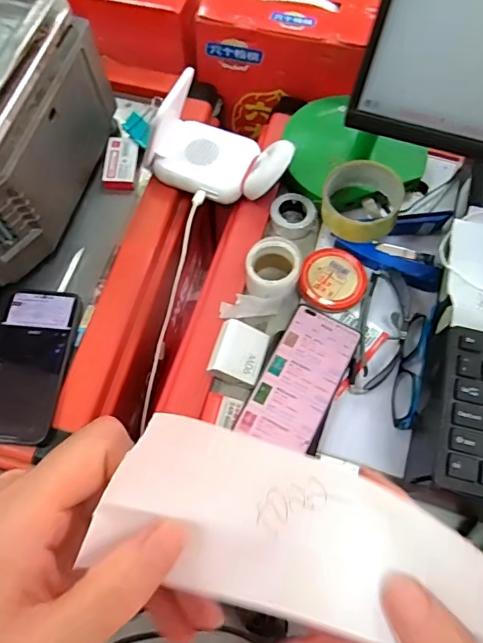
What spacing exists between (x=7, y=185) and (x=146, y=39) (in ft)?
1.597

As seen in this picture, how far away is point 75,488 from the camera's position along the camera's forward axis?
0.470 ft

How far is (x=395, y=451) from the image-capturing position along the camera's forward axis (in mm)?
463

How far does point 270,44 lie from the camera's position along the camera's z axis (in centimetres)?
64.1

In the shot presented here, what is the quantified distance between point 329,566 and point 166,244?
454mm

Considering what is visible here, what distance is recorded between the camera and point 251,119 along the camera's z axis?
2.358 feet

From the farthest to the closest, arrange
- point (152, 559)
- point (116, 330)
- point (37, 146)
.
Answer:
point (116, 330)
point (37, 146)
point (152, 559)

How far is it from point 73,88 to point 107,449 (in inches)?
18.05

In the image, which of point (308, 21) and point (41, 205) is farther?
point (308, 21)

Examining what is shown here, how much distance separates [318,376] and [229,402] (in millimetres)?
93

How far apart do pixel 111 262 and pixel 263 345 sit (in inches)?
7.82

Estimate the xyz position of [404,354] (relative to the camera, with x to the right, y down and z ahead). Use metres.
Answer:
(0.170, 0.034, 0.500)

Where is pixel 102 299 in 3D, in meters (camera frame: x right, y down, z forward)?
(-0.151, -0.024, 0.522)

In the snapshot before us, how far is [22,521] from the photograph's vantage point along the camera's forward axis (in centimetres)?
13.7

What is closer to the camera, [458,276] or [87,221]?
[458,276]

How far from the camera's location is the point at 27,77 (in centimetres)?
43.4

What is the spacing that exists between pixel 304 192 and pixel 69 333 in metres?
0.310

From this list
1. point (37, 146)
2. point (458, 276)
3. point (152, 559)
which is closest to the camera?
point (152, 559)

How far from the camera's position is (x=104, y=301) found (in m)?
0.523

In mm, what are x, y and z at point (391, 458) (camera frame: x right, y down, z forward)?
(144, 131, 461)

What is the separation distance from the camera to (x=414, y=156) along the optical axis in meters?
0.572

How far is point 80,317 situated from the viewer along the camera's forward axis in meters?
0.510

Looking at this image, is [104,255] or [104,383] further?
[104,255]
